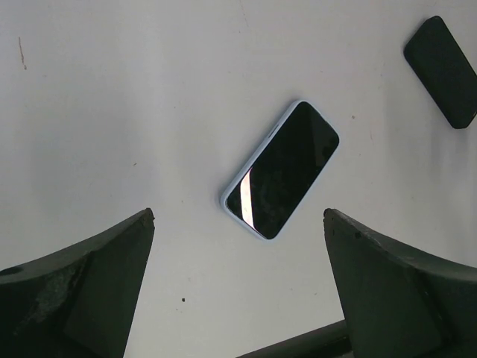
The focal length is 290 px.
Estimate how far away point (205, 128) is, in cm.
28.5
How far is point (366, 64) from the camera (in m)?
0.353
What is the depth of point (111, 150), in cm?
25.5
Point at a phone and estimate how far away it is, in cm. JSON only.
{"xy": [269, 188], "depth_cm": 30.3}
